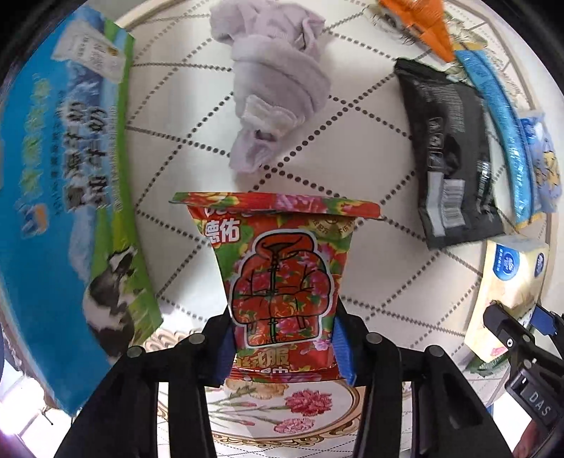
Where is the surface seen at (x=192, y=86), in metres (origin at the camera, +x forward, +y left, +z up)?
(0.101, 0.053, 0.085)

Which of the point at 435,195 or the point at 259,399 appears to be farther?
the point at 259,399

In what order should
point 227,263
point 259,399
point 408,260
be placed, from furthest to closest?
1. point 259,399
2. point 408,260
3. point 227,263

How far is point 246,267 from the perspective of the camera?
0.087 m

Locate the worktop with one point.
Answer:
[370, 219]

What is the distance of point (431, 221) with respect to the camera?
10.1 centimetres

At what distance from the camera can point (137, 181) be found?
11.2 cm

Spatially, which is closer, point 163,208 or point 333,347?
point 333,347

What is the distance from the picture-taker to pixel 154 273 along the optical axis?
12.0 cm

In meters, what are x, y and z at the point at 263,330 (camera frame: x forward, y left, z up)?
(0.090, 0.008, -0.046)

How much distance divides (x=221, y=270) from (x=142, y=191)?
0.078 meters

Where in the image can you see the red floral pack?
[282, 279]

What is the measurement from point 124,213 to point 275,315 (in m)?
0.107

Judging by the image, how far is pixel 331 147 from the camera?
10.1 cm

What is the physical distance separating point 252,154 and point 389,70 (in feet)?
0.315

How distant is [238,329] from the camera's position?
0.089m

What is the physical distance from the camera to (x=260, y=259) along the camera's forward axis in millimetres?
87

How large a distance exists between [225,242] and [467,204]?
0.452ft

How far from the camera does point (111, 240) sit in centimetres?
9.5
